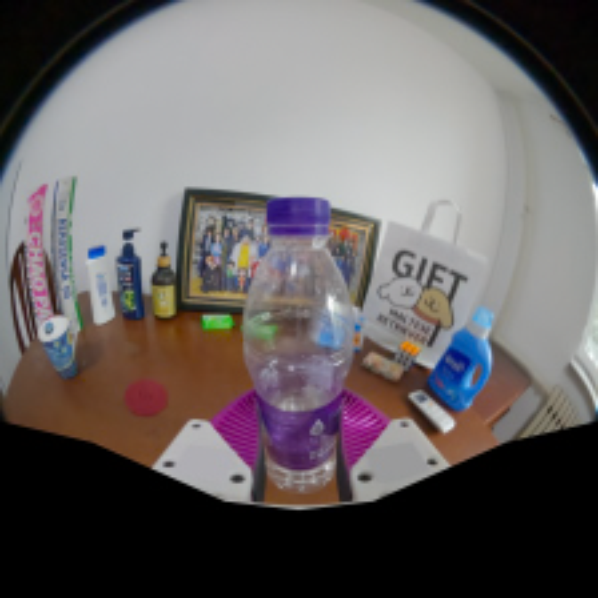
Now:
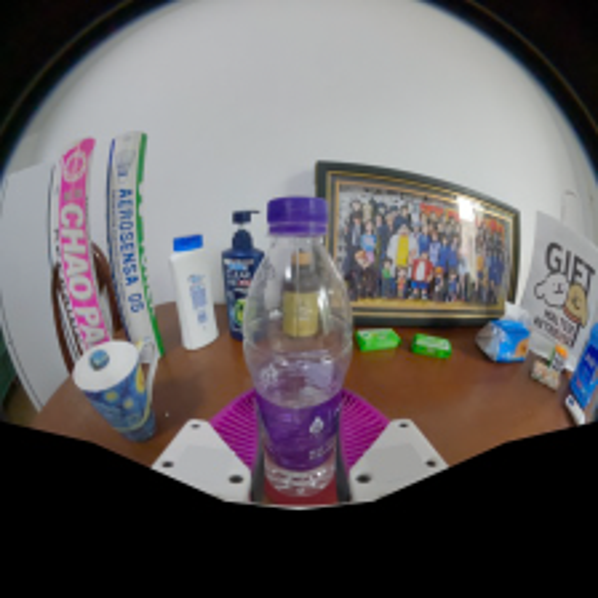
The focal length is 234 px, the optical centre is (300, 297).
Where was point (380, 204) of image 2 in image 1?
[229, 219]
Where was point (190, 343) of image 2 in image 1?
[97, 319]
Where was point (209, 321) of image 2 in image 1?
[108, 305]
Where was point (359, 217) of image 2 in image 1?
[211, 230]
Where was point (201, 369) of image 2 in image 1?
[102, 337]
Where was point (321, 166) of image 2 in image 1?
[187, 192]
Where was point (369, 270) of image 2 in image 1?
[217, 270]
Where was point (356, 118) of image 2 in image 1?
[228, 146]
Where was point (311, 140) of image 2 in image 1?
[189, 166]
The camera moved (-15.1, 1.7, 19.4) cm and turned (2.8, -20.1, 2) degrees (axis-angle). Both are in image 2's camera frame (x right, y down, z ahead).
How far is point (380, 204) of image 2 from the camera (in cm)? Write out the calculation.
Match in image 1: (229, 219)
Lens distortion: too large to triangulate
Estimated depth: about 44.6 cm
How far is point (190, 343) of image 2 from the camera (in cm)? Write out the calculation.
Match in image 1: (97, 319)
Lens distortion: too large to triangulate
Estimated depth: about 39.2 cm
